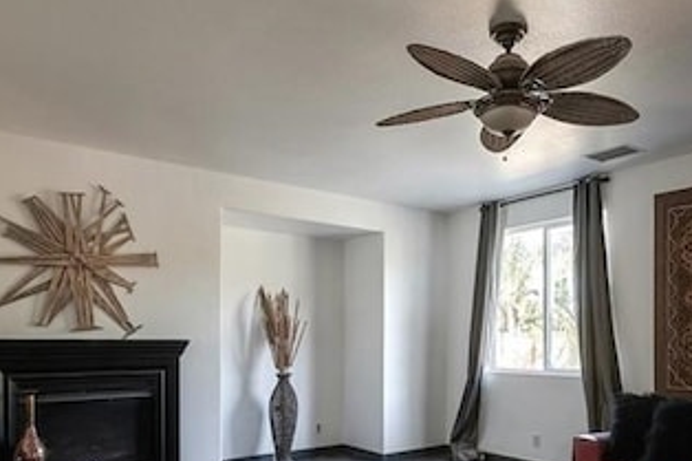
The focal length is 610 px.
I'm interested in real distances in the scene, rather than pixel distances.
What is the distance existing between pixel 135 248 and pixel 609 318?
393cm

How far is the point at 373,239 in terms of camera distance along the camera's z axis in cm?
664

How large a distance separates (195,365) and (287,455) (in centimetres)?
150

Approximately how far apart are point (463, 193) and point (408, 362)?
194cm

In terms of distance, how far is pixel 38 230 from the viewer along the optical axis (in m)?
4.79

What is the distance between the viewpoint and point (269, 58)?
3257 millimetres

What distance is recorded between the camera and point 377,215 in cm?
648

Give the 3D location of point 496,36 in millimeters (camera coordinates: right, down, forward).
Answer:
(684, -847, 2742)

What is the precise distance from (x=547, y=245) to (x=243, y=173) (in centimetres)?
296

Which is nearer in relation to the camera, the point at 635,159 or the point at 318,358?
the point at 635,159

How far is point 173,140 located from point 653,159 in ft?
12.2

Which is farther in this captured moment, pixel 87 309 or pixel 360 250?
pixel 360 250

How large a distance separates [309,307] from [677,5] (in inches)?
196

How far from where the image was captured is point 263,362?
6.39 m

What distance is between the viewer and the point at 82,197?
4.98 metres

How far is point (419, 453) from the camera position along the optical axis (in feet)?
21.1

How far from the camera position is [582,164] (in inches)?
195

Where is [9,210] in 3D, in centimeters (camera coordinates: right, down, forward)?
(-236, -11, 475)

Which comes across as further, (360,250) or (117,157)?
(360,250)

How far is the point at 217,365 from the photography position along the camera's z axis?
212 inches

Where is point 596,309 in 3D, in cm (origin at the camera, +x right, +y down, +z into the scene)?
(216, 69, 499)
